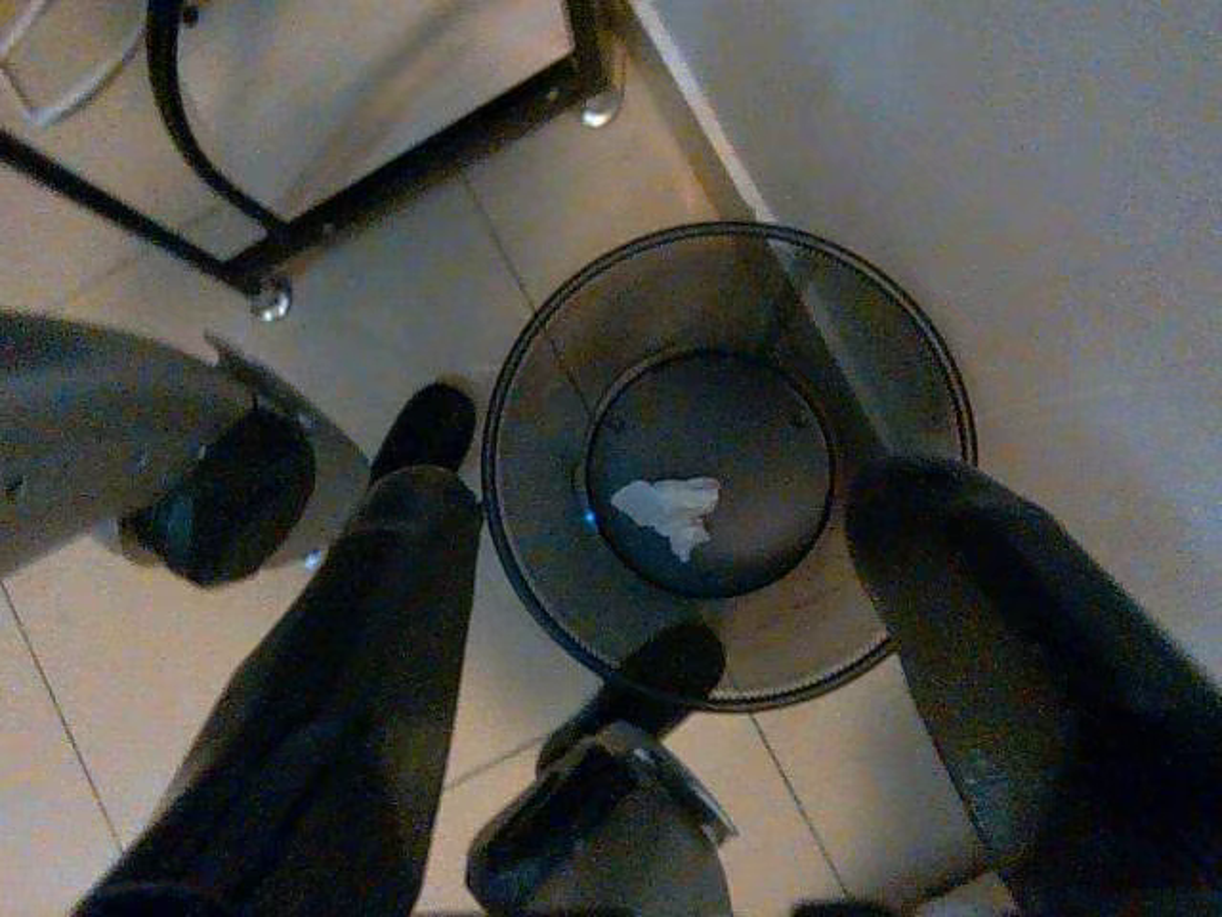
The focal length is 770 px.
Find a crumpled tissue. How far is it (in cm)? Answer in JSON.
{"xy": [665, 505], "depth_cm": 61.8}
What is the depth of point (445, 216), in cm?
65.1
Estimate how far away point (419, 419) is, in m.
0.620
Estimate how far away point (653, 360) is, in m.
0.620
